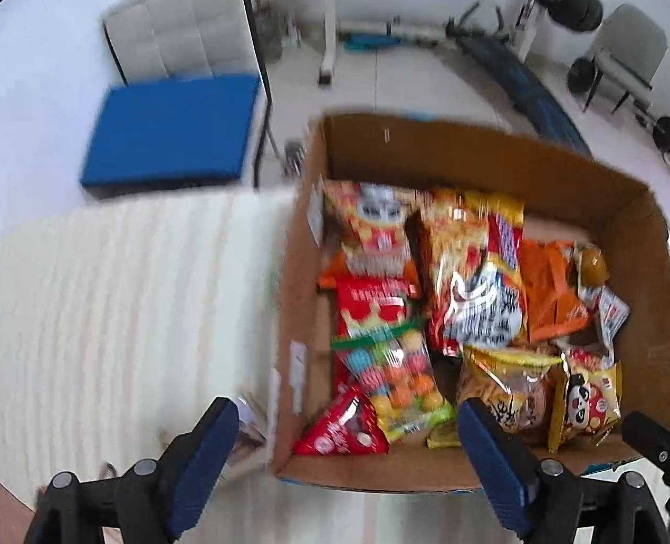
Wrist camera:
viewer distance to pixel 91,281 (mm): 319
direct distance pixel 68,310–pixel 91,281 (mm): 54
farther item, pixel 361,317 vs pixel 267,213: pixel 267,213
